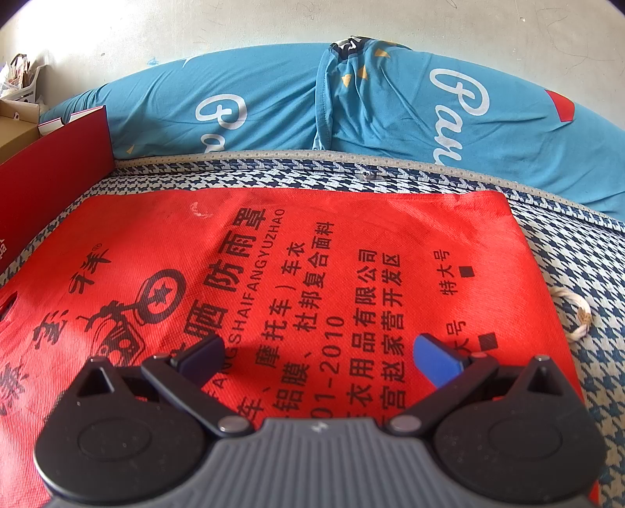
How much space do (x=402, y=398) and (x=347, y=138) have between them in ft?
0.98

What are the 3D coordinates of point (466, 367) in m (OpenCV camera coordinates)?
(0.047, 0.031, 0.080)

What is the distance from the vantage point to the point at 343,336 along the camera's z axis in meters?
0.15

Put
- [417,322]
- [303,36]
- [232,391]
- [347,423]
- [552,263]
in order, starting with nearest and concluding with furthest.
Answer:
[347,423] < [232,391] < [417,322] < [552,263] < [303,36]

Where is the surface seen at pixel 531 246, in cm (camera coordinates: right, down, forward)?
(19.6, -2.2, 21.6)

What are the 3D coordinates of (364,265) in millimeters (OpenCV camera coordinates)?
(30, -3, 191)

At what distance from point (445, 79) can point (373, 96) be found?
3.84 inches

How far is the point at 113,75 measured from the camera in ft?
1.28

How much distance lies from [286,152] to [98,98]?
0.41 metres

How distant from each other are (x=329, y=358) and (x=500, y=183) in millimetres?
301

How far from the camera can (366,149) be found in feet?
1.08

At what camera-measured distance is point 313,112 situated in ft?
1.05

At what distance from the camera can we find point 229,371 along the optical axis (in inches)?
5.37

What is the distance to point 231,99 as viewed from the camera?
331 millimetres

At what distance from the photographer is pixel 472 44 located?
29.2cm

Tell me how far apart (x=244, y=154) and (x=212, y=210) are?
137 mm

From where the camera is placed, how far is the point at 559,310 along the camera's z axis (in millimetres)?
158

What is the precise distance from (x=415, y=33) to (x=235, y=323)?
45.0 cm

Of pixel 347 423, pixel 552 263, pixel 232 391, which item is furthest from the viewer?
pixel 552 263

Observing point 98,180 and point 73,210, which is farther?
point 98,180

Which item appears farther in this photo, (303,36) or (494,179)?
(303,36)

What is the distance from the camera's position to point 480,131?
292 millimetres

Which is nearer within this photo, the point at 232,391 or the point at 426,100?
the point at 232,391
